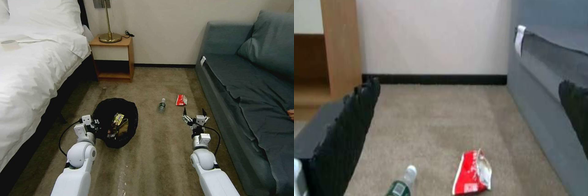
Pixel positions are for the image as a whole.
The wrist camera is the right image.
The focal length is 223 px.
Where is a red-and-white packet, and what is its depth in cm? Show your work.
Location: (472, 172)
Opposite edges: (456, 172), (492, 172)
Apparent size = 492 - 456 = 36 px
Actual size ≈ 10.8 cm
Distance = focal length * actual size / apparent size = 223 * 10.8 / 36 = 66.9 cm
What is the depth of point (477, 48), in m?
1.29
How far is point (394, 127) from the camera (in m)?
0.90
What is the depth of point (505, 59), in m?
1.31
